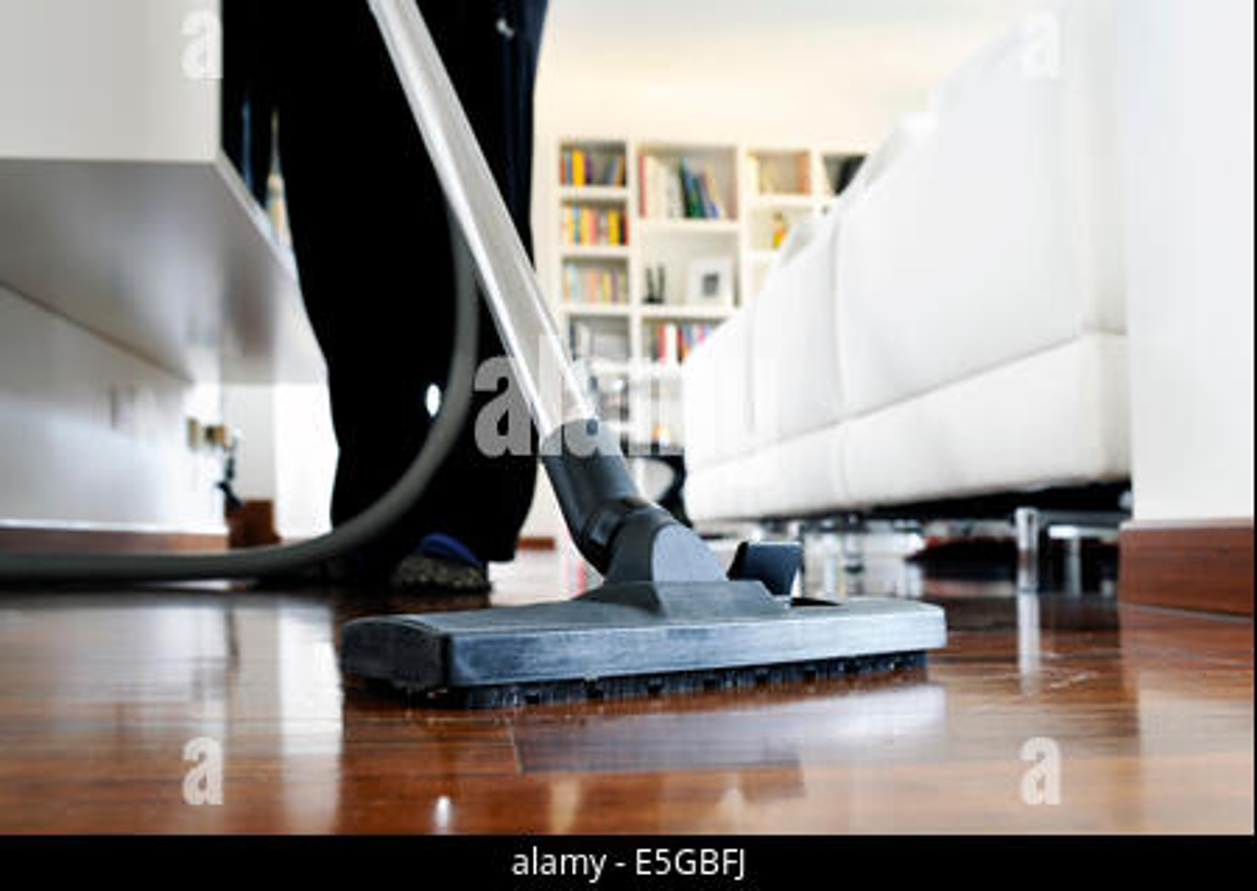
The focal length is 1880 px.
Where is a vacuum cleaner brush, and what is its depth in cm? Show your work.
Location: (632, 643)
Endpoints: (342, 660), (939, 627)
Size in pixels = √((939 − 342)² + (660 − 627)²) = 598 px
True size ≈ 29.0 cm
Depth = focal length × true size / size in pixels = 1880 × 29.0 / 598 = 91.2 cm
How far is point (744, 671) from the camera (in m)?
0.927
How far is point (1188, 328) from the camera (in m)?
1.281
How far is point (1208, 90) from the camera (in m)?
1.250
